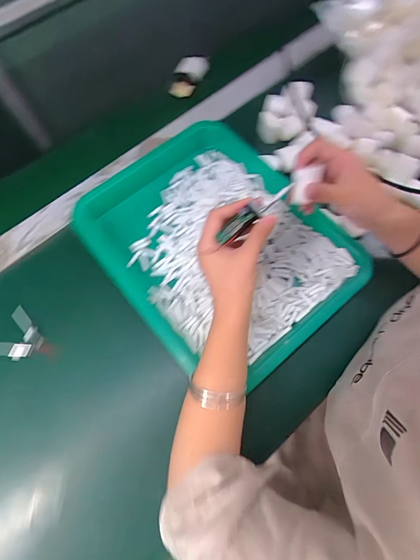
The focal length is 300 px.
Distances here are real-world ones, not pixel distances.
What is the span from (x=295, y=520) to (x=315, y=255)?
11.23 inches

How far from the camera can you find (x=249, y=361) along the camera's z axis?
351mm

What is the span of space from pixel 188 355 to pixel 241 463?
12.3 centimetres

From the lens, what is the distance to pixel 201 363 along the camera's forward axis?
296mm

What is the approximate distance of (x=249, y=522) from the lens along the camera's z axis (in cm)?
22.0

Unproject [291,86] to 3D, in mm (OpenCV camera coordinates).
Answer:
(133, -316, 489)

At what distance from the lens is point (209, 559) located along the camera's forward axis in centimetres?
22.1

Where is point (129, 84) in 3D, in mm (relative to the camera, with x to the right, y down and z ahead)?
(-255, -621, 953)

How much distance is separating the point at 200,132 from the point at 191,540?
478mm

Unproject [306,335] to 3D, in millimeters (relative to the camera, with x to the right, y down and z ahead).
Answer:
(112, 64, 346)

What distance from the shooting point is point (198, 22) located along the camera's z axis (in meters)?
0.827

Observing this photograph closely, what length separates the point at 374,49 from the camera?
469 mm

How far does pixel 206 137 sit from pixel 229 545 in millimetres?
475

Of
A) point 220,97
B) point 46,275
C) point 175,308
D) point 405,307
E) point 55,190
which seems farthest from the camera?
point 55,190

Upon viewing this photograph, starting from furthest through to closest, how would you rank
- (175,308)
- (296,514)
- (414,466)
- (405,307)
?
(175,308), (405,307), (296,514), (414,466)

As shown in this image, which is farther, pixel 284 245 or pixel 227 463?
pixel 284 245

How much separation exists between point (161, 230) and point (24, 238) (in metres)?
0.194

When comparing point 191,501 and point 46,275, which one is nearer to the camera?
point 191,501

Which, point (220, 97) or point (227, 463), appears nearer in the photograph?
point (227, 463)

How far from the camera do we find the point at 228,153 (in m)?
0.459

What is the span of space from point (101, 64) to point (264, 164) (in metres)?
0.759

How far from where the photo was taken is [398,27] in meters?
0.451

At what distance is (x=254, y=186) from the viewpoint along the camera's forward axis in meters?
0.439
